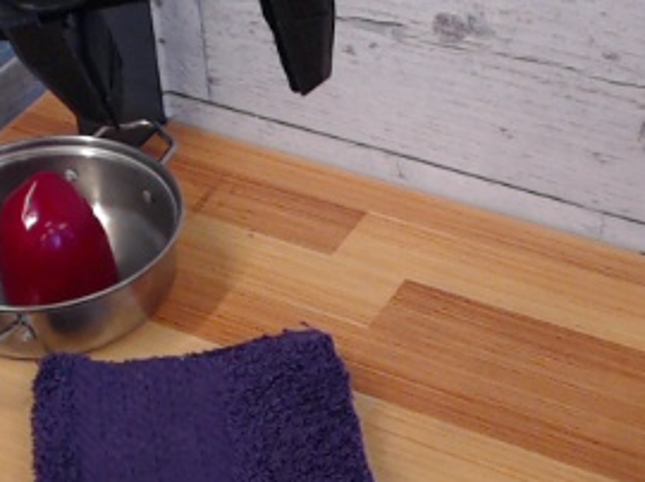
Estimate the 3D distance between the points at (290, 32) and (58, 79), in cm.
6.1
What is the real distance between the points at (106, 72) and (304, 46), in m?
0.060
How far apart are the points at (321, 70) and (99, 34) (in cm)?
6.3
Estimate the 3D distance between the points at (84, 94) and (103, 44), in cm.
2.3
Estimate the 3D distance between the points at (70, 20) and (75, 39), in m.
0.010
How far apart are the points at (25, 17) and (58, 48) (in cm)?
1.3
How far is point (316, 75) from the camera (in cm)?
37.9
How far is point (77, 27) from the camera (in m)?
0.374
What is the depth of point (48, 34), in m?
0.353
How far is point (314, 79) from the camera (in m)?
0.382
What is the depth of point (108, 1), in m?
0.358
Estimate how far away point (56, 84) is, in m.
0.373
